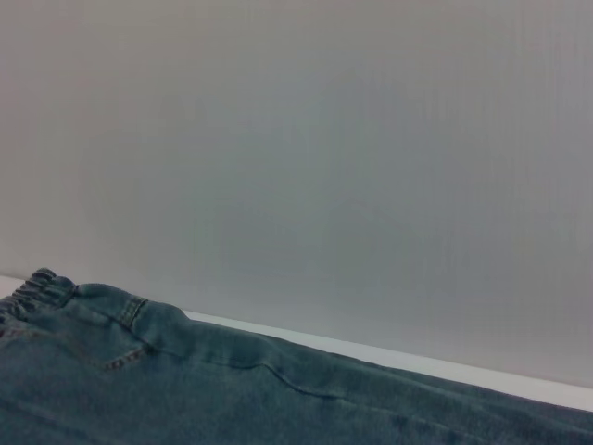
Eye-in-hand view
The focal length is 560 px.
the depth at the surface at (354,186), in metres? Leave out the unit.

0.400

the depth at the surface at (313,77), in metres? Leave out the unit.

0.384

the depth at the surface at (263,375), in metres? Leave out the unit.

0.393

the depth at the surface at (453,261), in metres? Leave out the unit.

0.382

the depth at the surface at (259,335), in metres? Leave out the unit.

0.453

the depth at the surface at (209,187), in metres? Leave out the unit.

0.469

